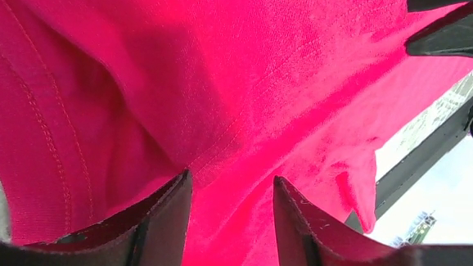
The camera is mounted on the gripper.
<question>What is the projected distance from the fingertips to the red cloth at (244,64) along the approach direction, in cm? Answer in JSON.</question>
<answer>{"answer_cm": 4}</answer>
